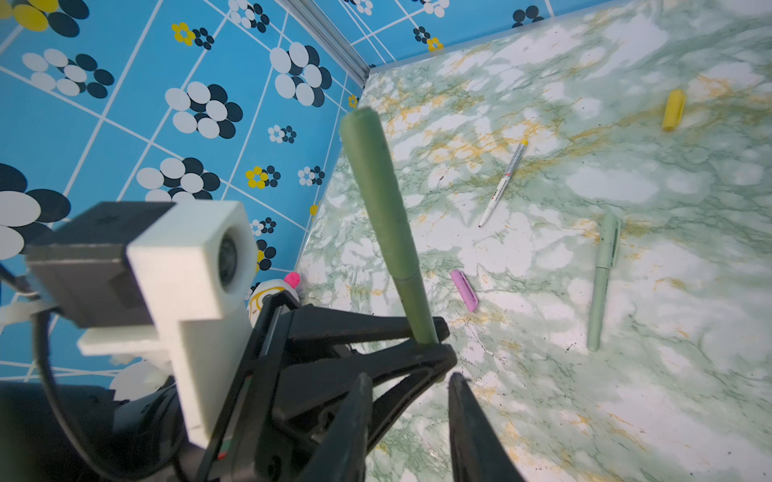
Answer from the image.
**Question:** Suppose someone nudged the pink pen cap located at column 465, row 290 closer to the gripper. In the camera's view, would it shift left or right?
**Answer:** left

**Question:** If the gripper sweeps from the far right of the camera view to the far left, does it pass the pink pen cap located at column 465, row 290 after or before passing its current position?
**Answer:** before

